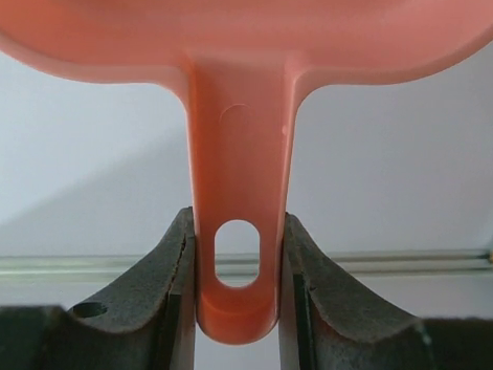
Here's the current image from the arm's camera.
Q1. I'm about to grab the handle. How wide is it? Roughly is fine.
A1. About 2 cm.

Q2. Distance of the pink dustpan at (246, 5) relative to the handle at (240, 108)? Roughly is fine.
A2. About 3 cm.

